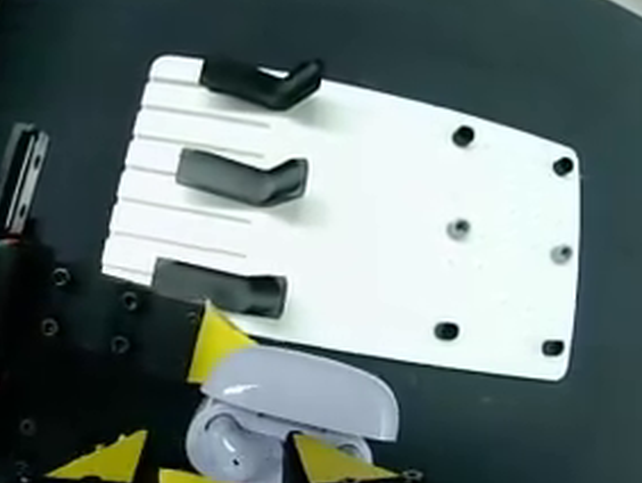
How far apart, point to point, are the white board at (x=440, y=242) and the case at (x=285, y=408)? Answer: Looks like 0.20 m.
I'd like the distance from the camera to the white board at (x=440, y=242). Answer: It's 0.28 m away.
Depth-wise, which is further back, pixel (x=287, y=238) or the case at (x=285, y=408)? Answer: Pixel (x=287, y=238) lies farther out.
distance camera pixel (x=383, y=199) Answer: Depth: 0.28 m.
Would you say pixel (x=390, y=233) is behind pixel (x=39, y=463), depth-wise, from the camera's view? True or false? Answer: True.
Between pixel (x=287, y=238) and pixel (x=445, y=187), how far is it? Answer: About 0.10 m apart.
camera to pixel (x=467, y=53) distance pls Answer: That's 0.32 m.
